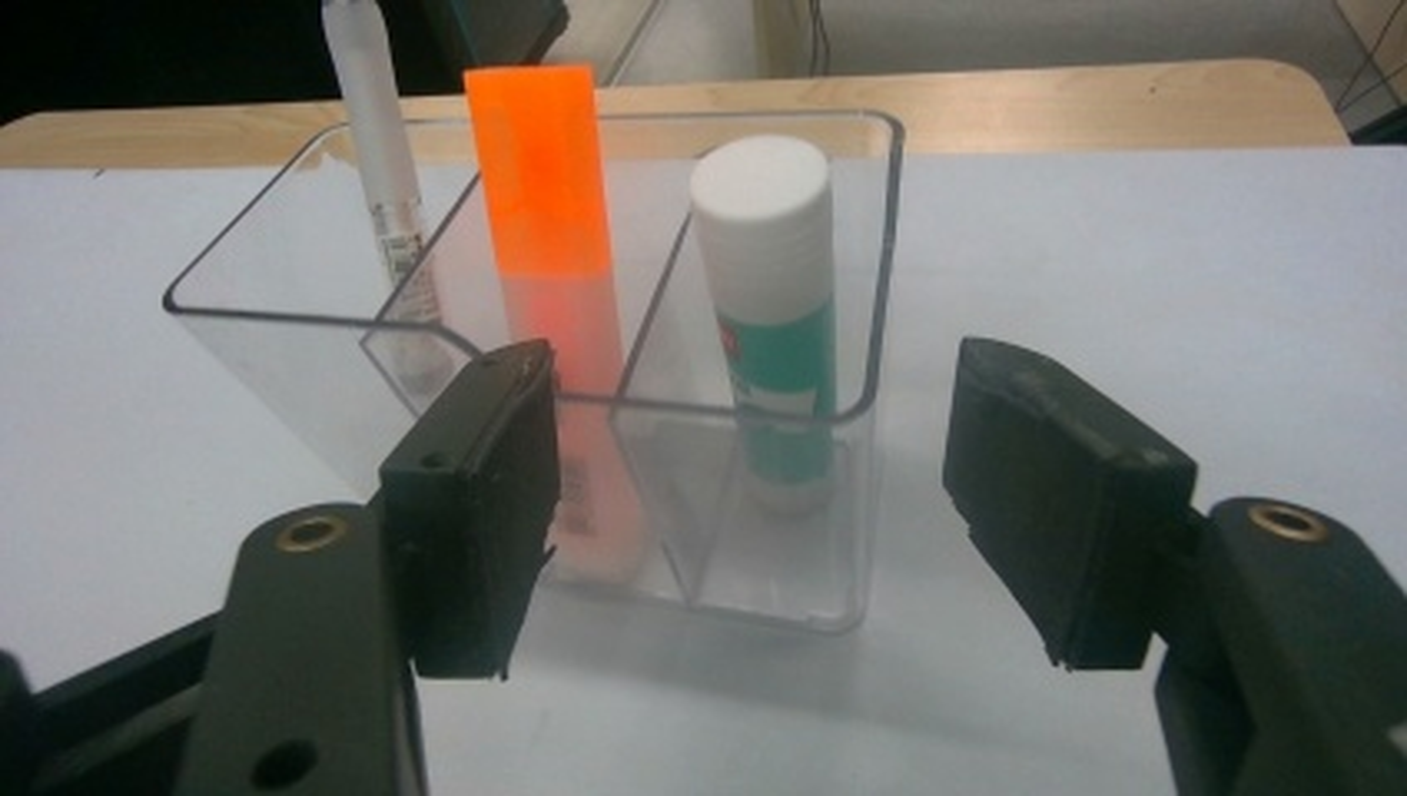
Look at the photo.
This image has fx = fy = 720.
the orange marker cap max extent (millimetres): 38
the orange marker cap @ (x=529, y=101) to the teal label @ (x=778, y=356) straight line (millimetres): 68
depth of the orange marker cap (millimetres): 132
